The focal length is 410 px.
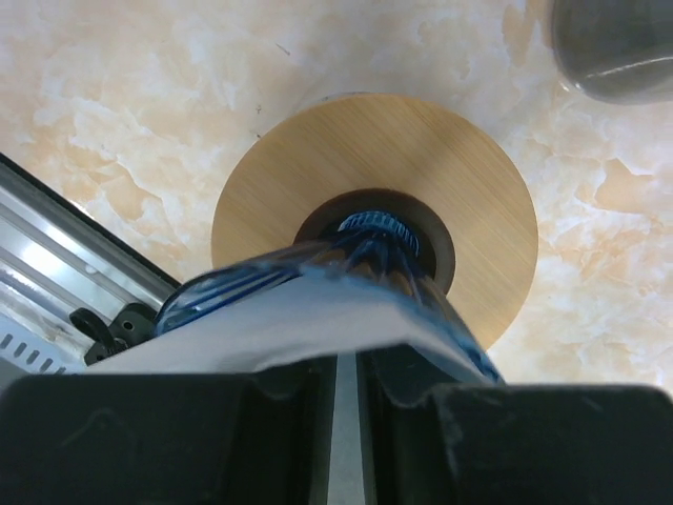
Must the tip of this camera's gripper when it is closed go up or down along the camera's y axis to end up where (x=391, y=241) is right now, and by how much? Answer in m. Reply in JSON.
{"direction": "up", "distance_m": 0.023}

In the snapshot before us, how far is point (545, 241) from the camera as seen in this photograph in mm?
262

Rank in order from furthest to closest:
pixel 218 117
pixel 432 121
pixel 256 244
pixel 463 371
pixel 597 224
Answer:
1. pixel 597 224
2. pixel 218 117
3. pixel 256 244
4. pixel 432 121
5. pixel 463 371

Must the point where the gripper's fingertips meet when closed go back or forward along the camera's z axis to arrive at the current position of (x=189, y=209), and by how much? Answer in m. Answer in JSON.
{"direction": "forward", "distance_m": 0.109}

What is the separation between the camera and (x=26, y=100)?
0.232 metres

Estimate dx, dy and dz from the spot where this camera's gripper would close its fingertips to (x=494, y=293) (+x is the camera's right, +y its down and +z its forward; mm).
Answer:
(56, -4, 2)

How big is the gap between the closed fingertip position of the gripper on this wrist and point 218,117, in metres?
0.147

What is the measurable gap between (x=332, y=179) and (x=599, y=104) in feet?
0.597

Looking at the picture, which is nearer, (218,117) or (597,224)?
(218,117)

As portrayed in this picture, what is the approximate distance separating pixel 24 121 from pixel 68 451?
27.9cm

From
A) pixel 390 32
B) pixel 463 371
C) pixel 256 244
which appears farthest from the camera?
pixel 390 32

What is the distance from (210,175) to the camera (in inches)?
9.77

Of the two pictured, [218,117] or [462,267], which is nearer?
[462,267]

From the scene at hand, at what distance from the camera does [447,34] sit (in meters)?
0.212

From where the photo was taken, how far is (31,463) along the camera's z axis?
30mm

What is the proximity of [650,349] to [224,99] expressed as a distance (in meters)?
0.337

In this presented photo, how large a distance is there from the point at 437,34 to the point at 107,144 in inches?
7.78

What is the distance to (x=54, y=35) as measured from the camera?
21.7 centimetres

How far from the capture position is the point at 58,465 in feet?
0.099

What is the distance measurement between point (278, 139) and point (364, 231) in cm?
4.1

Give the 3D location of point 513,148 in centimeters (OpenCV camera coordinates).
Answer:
(10.0, -6.1, 23.7)

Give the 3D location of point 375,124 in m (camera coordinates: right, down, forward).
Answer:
(0.010, -0.039, 0.125)

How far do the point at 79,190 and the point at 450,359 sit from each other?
0.858ft

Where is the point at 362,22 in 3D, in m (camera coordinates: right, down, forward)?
(0.011, -0.119, 0.211)

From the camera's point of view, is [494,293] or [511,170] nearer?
[511,170]

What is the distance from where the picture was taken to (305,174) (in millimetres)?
133

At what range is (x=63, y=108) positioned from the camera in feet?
0.765
